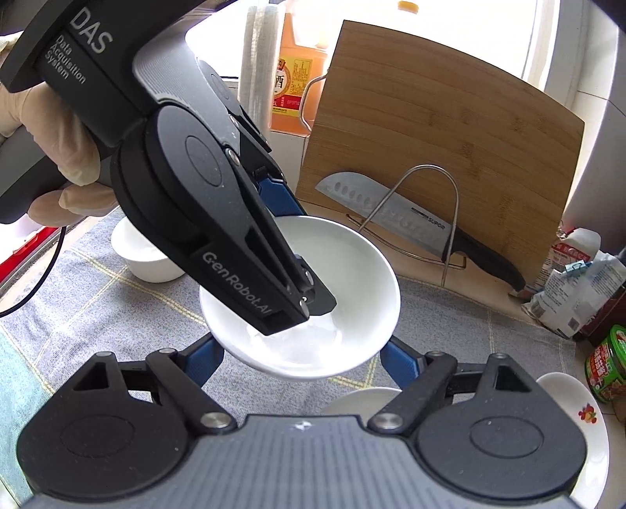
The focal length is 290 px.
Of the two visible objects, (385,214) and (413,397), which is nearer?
(413,397)

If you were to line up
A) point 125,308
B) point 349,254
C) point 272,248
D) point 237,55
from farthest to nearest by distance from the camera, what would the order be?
point 237,55, point 125,308, point 349,254, point 272,248

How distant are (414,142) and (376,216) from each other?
0.10m

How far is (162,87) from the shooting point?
60 millimetres

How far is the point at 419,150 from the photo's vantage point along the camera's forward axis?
0.993 feet

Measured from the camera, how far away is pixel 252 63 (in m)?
0.28

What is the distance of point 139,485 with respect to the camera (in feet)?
0.10

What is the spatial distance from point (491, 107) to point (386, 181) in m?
0.17

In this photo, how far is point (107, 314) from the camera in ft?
0.82

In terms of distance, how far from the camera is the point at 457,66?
0.821ft

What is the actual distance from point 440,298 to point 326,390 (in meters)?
0.20

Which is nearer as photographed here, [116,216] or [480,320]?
[480,320]

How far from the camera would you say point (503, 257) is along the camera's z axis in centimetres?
30.1

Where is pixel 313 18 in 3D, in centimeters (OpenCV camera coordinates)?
(1.4, -36.7, 31.1)

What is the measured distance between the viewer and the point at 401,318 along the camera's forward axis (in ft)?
1.02

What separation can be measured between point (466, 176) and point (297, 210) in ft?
0.79

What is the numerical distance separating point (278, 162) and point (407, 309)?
0.29m

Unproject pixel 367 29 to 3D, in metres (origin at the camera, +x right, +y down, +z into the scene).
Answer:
(0.078, -0.294, 0.262)

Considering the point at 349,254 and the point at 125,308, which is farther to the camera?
the point at 125,308

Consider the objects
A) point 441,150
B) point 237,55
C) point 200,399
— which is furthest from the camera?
point 237,55

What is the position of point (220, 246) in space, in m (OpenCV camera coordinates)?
(-0.021, -0.006, 0.071)

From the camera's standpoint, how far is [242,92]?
0.31m

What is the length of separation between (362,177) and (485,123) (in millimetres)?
173
